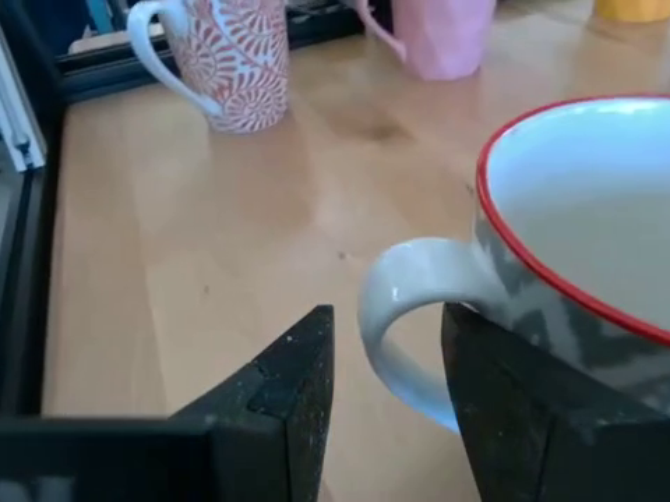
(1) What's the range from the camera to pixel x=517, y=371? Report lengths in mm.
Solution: Roughly 71 millimetres from the viewpoint.
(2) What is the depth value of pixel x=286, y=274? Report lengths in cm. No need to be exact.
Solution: 23 centimetres, roughly.
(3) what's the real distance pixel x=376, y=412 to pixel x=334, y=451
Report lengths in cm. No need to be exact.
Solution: Looks like 2 centimetres.
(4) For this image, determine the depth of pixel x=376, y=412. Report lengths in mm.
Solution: Roughly 172 millimetres.
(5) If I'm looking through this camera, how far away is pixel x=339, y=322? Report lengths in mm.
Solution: I'd estimate 205 millimetres.
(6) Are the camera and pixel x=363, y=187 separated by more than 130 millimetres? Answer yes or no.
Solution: yes
